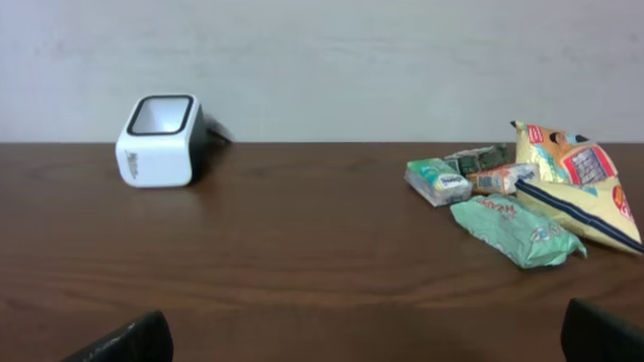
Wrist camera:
Before I go further, how long is the green packet? Report lengths in mm.
Answer: 102 millimeters
Judging by the image, how wide do you think the green packet is? Report lengths in mm.
Answer: 46 millimeters
Please determine how far apart the green packet near (529, 238) and the yellow snack bag near (590, 208) are. Report lengths in mm.
Answer: 69 millimeters
